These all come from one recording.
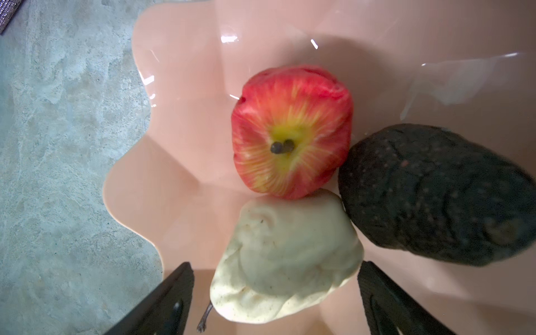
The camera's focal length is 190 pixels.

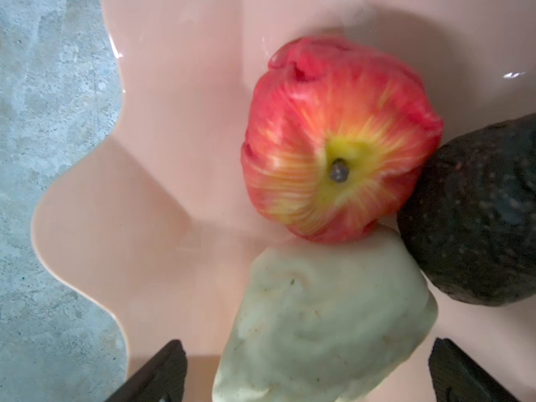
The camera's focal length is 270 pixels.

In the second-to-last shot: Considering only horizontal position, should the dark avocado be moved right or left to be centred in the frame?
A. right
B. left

B

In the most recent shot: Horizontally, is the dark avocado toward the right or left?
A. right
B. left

A

